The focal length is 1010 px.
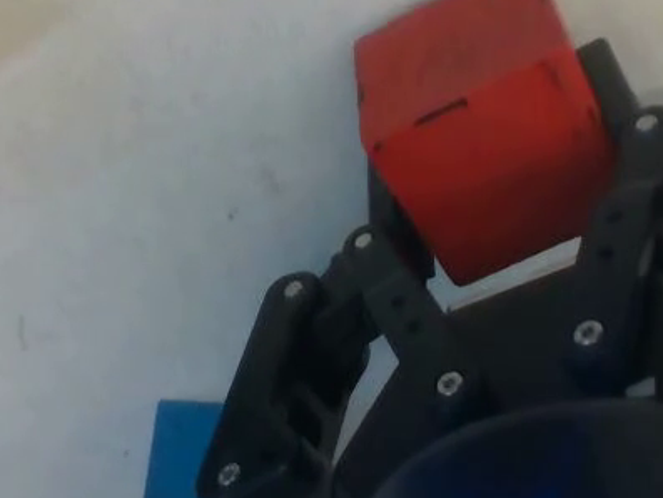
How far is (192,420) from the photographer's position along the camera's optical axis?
346mm

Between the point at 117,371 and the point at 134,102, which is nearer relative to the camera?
the point at 134,102

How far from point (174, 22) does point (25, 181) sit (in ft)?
0.220

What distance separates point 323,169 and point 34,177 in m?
0.082

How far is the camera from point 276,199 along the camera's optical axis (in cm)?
30.0

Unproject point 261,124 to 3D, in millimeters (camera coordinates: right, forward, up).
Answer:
(-20, 284, 35)

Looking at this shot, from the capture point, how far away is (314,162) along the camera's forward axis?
292 millimetres

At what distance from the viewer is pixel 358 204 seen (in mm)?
302

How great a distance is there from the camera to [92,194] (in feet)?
0.975

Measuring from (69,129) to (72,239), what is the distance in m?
0.038

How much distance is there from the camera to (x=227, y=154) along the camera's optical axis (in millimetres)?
290

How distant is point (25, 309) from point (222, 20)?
0.388 feet

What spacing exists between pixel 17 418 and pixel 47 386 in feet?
0.064

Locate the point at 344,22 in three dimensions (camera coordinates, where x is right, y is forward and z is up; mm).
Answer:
(4, 267, 59)

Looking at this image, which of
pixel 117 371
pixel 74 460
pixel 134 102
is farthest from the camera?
pixel 74 460

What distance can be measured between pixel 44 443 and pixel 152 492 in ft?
0.194

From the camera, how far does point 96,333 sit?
33.0cm

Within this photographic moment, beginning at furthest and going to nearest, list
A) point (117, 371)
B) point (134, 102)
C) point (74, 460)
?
1. point (74, 460)
2. point (117, 371)
3. point (134, 102)

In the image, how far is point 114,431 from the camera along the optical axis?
14.10 inches

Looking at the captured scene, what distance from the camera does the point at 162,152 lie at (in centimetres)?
28.9

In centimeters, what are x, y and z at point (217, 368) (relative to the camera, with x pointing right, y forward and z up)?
(-3.8, 34.1, -4.0)

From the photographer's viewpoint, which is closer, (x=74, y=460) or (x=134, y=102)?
(x=134, y=102)

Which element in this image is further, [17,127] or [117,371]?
[117,371]
